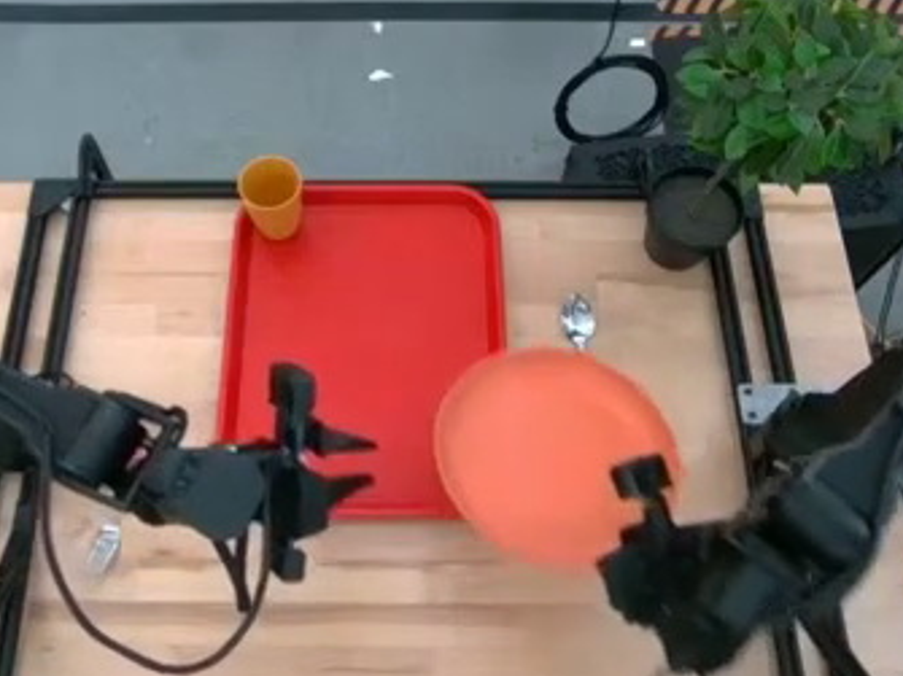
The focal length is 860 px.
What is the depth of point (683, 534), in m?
0.682
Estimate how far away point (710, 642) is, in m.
0.593
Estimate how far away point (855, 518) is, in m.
0.574
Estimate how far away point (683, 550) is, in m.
0.682
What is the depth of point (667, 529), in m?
0.696
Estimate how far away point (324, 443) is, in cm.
70.6
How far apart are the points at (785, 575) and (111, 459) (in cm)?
48.7
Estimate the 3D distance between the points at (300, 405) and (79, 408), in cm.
16.7
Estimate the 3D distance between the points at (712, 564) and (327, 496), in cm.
28.6
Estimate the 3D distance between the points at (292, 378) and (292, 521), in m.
0.112
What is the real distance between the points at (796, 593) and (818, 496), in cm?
7.2
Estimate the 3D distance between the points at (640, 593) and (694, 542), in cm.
5.9
